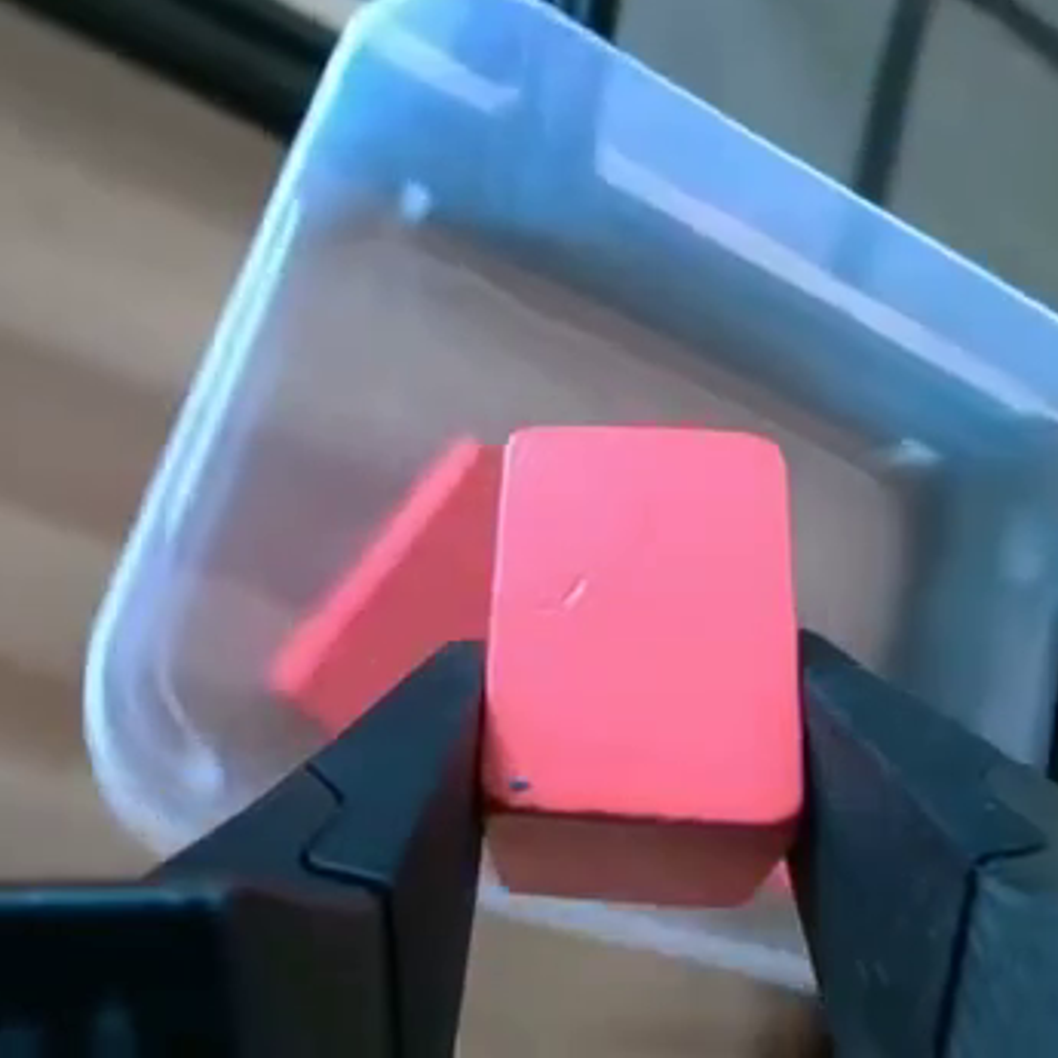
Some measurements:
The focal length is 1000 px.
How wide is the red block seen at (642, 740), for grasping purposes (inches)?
My estimate is 1.1 inches.
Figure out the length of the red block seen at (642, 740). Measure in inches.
Probably 1.9 inches.
